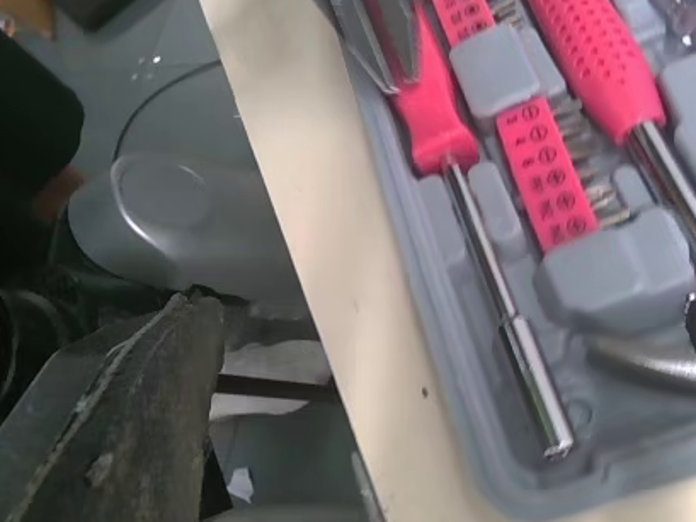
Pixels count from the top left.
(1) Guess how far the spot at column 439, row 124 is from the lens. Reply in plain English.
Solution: That's 19.2 cm.
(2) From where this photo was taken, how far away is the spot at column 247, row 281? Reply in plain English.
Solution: 44.7 cm, roughly.
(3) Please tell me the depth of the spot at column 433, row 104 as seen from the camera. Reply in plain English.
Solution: About 19.4 cm from the camera.
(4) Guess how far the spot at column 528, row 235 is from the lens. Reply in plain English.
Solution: It's 18.2 cm away.
